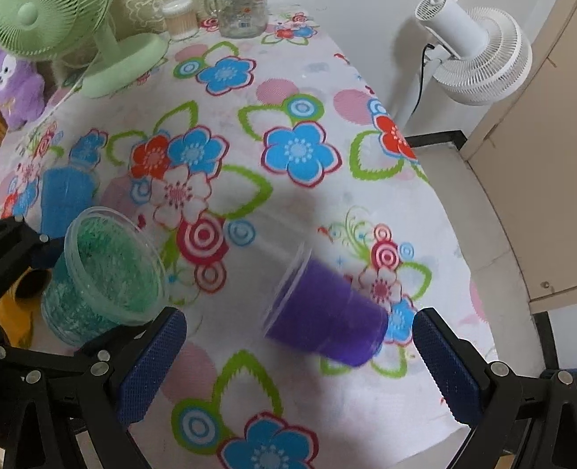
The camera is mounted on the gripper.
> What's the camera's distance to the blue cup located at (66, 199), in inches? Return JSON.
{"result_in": 8.0}
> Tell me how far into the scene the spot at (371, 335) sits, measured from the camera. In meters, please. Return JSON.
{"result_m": 0.162}
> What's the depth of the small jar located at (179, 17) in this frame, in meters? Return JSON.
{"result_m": 0.329}
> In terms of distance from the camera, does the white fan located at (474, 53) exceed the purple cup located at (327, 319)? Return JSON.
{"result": true}
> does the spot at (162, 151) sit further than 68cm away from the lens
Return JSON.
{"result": false}
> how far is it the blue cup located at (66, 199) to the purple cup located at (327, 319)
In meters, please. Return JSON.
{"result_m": 0.263}
